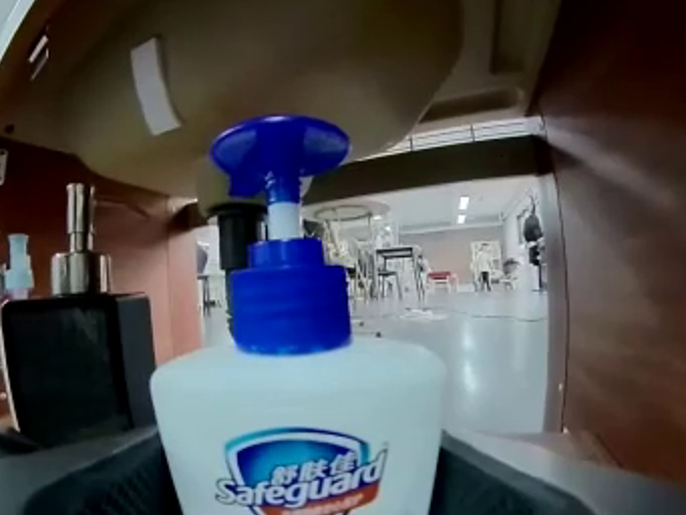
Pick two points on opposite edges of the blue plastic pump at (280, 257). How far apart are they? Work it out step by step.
True size ~ 4.9 cm
Edge pixels: (280, 115), (280, 353)
Size in pixels = 353 - 115 = 238 px
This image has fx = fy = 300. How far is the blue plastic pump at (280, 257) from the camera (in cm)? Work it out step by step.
Distance from the camera = focal length * true size / size in pixels = 300 * 4.9 / 238 = 6.2 cm
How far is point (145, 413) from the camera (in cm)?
13.2
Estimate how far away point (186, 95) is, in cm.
16.6
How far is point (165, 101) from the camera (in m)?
0.17
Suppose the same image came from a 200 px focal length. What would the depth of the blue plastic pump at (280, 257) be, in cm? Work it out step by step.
Distance from the camera = focal length * true size / size in pixels = 200 * 4.9 / 238 = 4.1 cm
